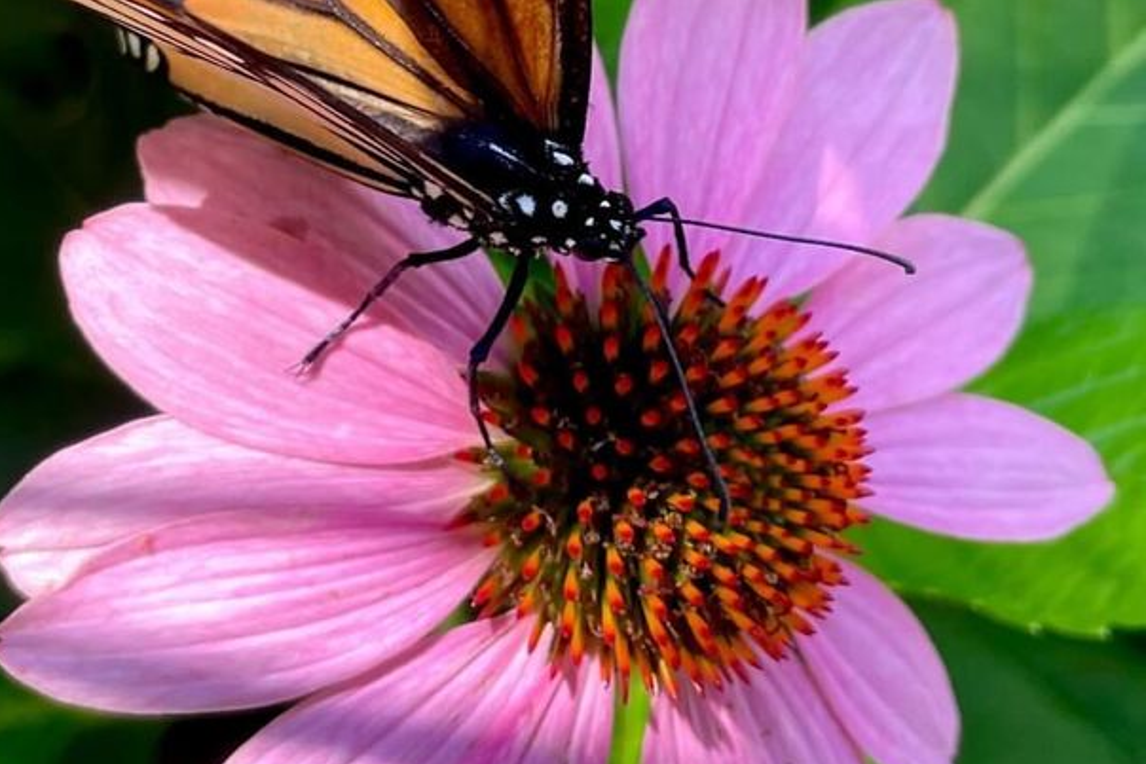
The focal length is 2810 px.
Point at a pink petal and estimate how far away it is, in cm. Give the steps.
Pixel: (249, 603)
Opposite edges: (2, 664), (477, 546)
Span in pixels = √((477 − 2)² + (664 − 546)²) = 489 px
True span ≈ 3.0 cm
Distance from the camera = focal length × true span ÷ span in pixels = 2810 × 3.0 ÷ 489 = 17.2 cm
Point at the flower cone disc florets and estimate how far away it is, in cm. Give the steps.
Pixel: (653, 486)
Opposite edges: (649, 687), (710, 254)
Span in pixels = √((710 − 649)² + (687 − 254)²) = 437 px
True span ≈ 3.0 cm
Distance from the camera = focal length × true span ÷ span in pixels = 2810 × 3.0 ÷ 437 = 19.3 cm
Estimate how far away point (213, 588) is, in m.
0.172
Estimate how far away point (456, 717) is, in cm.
17.8
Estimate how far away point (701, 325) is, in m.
0.201
